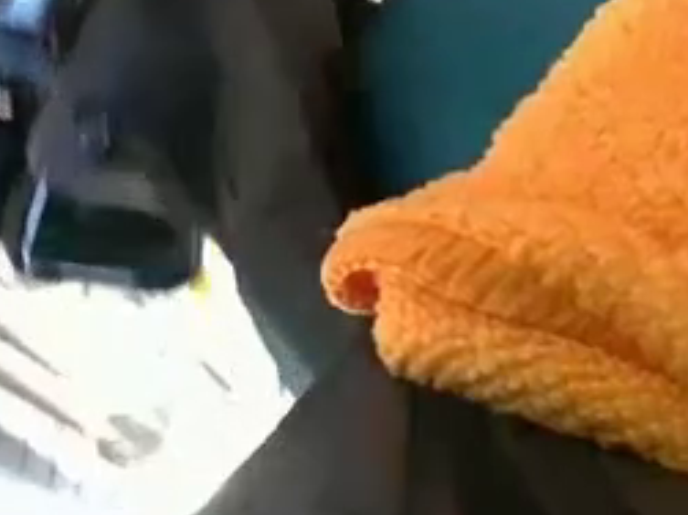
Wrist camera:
> how far apart the surface at [420, 376] and the surface at [604, 393]
(Unit: cm) Leave out the unit.
1.7
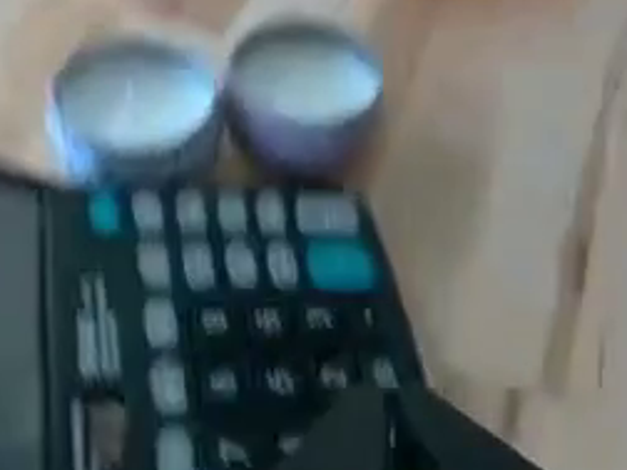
> how far apart the surface at [456, 123] and the surface at [108, 237]
(Unit: cm) Leave out the unit.
17.4
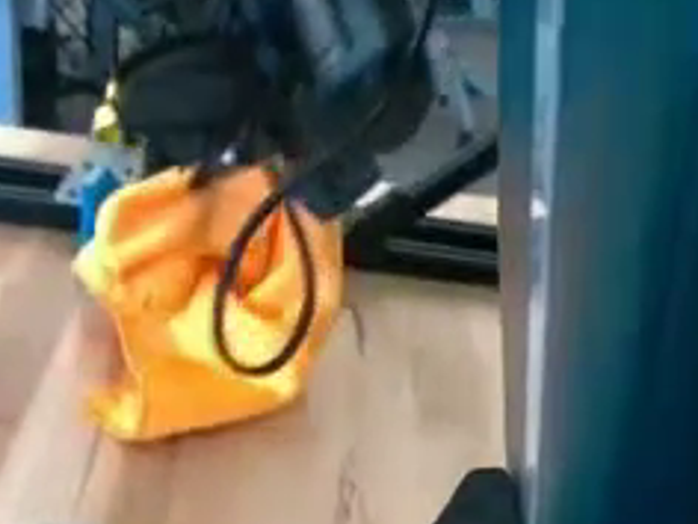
> how far apart the surface at [87, 356] and the surface at [468, 327]
(Unit: cm) Leave out the unit.
27.9
